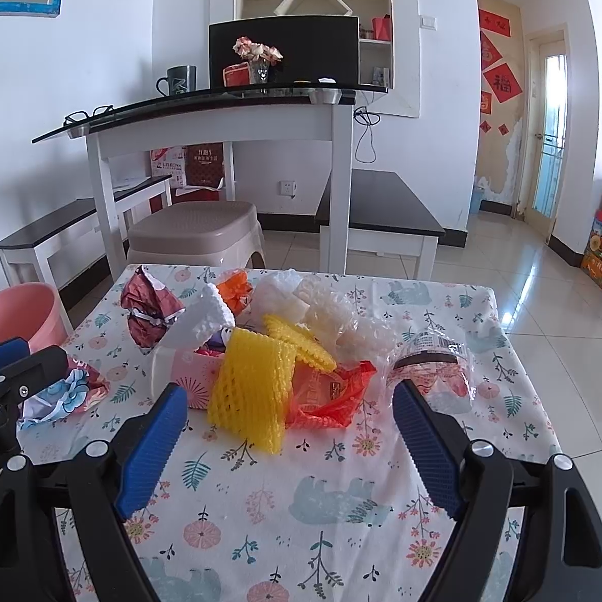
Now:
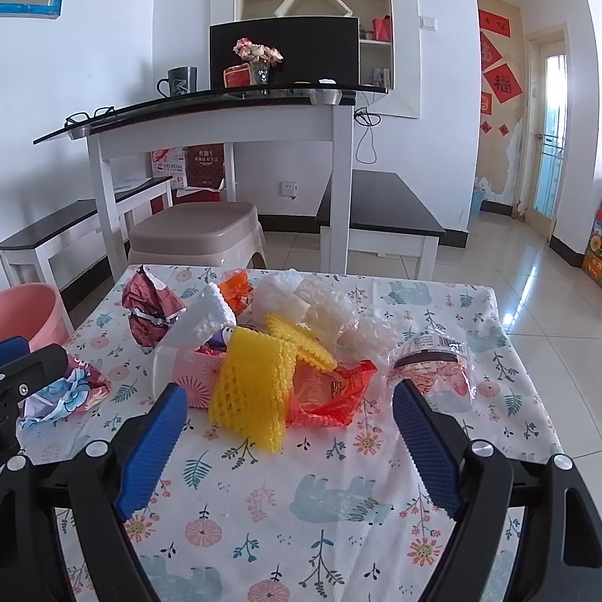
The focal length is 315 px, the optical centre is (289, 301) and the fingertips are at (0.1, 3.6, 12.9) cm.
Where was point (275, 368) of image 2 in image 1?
[274, 369]
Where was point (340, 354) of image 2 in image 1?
[339, 355]
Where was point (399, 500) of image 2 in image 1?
[398, 502]
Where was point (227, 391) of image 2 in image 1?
[226, 392]
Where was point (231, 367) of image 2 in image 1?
[230, 368]
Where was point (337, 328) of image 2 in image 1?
[336, 328]
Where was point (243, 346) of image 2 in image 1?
[241, 347]
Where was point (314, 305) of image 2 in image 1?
[313, 306]
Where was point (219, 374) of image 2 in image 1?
[218, 375]
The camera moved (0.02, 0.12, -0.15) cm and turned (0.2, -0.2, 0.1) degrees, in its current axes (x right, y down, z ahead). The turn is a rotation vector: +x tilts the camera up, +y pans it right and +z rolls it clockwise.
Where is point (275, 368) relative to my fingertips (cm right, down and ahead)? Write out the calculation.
In image 1: (274, 369)
Lens distortion: small
With the camera's turn undone = (274, 369) rotated by (-0.2, 0.2, -0.1) degrees = (275, 370)
Parallax in y = 370 - 368 = 2 px, too small to triangulate
Depth ≈ 20.0 cm
Right of the camera = (x - centre x) × depth / focal length = (275 - 289) × 20.0 / 315 = -0.9 cm
Down from the camera = (y - centre y) × depth / focal length = (368 - 301) × 20.0 / 315 = 4.3 cm
From the fingertips = (right, down, depth) - fingertips = (-0.9, 4.3, 20.0) - (0.1, 3.6, 12.9) = (-1.0, 0.7, 7.1) cm
Between the fingers? no
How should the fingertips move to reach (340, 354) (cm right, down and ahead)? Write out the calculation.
In image 1: (339, 355)
Lens distortion: small
With the camera's turn undone = (339, 355) rotated by (-0.2, 0.2, -0.1) degrees = (340, 356)
Parallax in y = 356 - 354 = 2 px, too small to triangulate
Depth ≈ 27.0 cm
Right of the camera ≈ 4.4 cm
Down from the camera ≈ 4.7 cm
From the fingertips = (right, down, depth) - fingertips = (4.4, 4.7, 27.0) - (0.1, 3.6, 12.9) = (4.3, 1.1, 14.1) cm
Between the fingers? no
